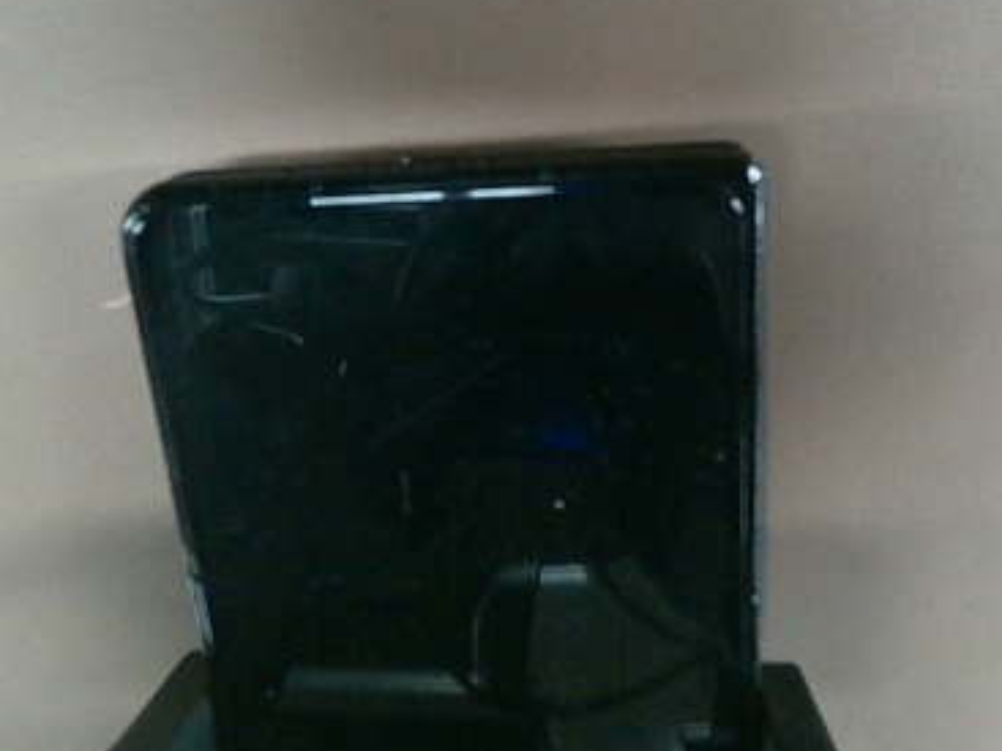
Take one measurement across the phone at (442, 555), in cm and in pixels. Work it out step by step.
Physical span ≈ 6.8 cm
Opposite edges: (189, 555), (757, 555)
Apparent span = 757 − 189 = 568 px
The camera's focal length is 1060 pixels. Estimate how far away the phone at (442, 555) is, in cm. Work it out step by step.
Depth = focal length × physical span / apparent span = 1060 × 6.8 / 568 = 12.7 cm
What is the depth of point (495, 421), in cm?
12.1
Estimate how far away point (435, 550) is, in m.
0.125
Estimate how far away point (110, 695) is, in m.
0.175
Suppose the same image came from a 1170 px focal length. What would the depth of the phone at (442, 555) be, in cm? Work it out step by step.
Depth = focal length × physical span / apparent span = 1170 × 6.8 / 568 = 14.0 cm
